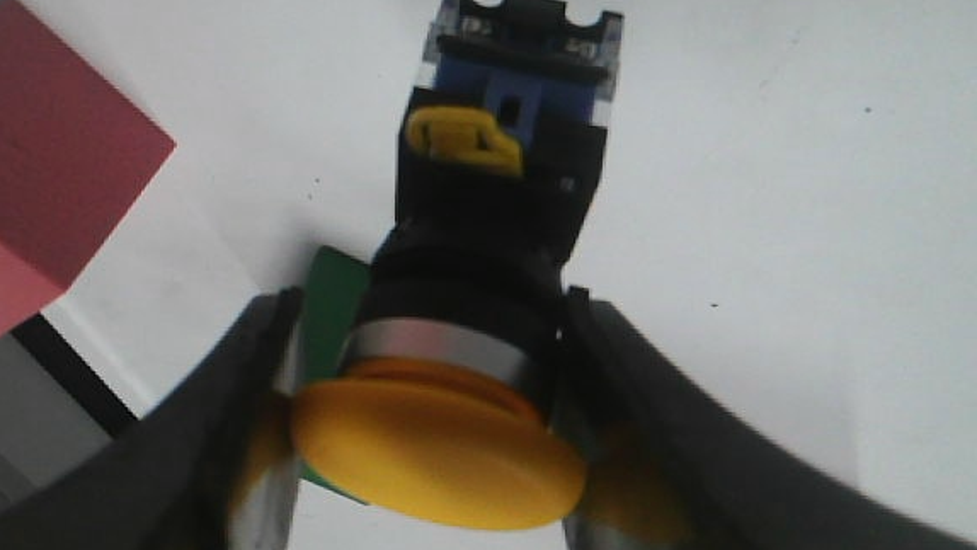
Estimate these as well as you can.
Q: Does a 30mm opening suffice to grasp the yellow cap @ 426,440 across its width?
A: yes
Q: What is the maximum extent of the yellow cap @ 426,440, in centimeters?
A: ~3.5cm
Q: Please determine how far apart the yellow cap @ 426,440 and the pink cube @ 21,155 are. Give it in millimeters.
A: ~158mm
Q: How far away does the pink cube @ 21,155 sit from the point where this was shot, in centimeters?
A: ~20.9cm
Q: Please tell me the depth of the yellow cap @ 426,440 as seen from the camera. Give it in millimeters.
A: ~92mm
